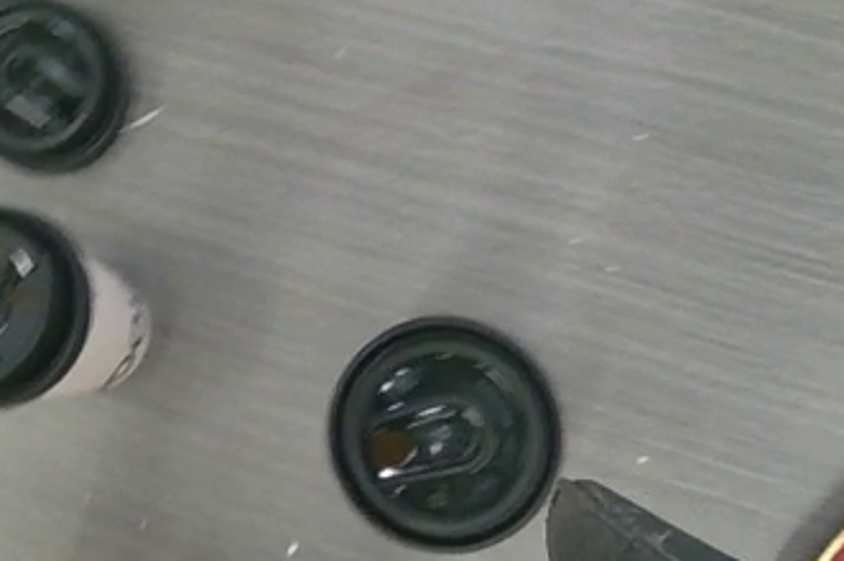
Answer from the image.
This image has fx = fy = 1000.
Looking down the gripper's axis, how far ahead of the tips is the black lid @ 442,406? Approximately 0.144 meters
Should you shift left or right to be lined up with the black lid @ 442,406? Right
